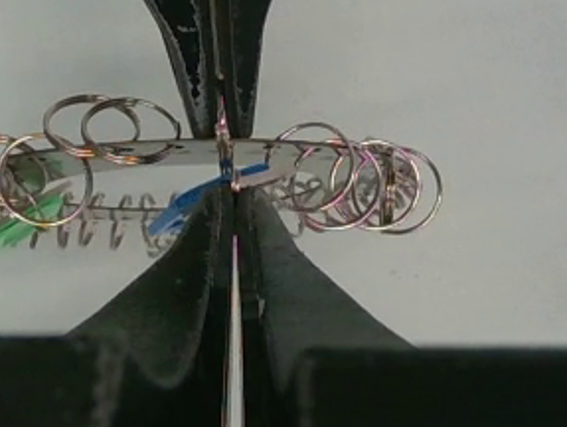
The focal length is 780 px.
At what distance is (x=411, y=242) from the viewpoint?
1.563ft

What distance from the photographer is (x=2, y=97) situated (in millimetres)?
390

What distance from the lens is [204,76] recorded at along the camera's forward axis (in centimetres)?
17.0

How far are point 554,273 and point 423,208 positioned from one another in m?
0.102

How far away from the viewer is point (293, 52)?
46.3 cm

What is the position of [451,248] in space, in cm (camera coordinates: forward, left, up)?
(48.7, -10.2, -2.0)

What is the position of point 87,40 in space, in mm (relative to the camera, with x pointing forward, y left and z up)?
(412, 107, 95)

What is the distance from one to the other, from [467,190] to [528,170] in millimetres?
52

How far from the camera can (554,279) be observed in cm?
51.4

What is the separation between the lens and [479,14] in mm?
524

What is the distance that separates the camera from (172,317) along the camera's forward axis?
87 mm

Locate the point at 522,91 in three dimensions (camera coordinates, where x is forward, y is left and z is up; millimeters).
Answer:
(528, -162, 83)

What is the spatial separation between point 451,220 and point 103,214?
219 mm

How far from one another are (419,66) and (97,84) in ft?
0.688

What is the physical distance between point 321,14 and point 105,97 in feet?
0.500

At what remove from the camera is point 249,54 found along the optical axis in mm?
170

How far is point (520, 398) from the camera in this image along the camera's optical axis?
0.035 m
